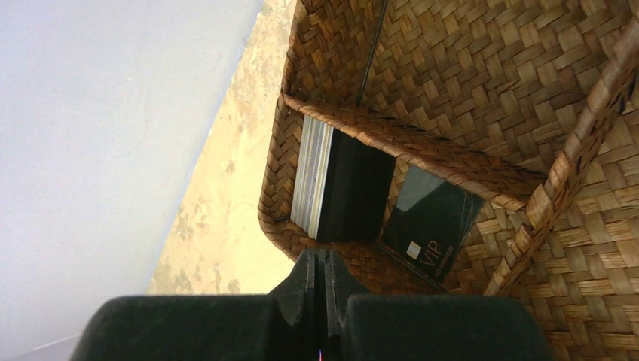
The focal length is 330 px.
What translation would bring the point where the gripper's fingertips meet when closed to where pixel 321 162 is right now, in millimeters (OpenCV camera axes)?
(0, -50, 68)

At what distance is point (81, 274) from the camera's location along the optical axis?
0.581m

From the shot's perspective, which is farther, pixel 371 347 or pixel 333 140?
pixel 333 140

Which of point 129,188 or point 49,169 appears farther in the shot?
point 129,188

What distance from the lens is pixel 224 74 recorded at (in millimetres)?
388

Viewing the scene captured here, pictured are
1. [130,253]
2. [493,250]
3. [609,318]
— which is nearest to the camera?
[609,318]

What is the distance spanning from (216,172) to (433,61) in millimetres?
325

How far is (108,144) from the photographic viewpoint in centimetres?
38.7

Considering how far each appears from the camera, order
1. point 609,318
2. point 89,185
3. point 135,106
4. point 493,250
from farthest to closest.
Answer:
point 89,185 → point 135,106 → point 493,250 → point 609,318

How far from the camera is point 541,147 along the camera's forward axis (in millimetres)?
171

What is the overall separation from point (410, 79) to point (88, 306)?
81.1 centimetres

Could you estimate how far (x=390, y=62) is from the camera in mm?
231

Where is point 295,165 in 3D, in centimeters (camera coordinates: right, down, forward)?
(-2.0, -1.3, 22.7)

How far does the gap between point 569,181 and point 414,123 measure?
0.119 metres

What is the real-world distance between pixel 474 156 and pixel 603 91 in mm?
83

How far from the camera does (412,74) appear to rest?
8.66 inches

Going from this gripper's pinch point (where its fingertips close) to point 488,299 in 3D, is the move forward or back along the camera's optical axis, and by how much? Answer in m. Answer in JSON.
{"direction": "back", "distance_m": 0.112}

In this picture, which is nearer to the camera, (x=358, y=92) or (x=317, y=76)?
(x=317, y=76)

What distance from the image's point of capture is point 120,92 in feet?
1.123

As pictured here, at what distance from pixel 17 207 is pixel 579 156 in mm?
543

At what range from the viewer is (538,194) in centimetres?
10.9

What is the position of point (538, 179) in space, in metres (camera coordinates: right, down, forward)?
(0.105, -0.002, 0.160)

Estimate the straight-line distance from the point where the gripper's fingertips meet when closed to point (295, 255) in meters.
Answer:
0.067

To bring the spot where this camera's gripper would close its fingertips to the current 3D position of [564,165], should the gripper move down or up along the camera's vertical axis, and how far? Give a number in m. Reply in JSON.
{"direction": "up", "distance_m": 0.042}

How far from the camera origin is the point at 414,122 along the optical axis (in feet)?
0.728

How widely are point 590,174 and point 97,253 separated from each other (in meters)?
0.664

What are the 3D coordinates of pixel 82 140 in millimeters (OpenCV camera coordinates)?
(-274, -50, 365)
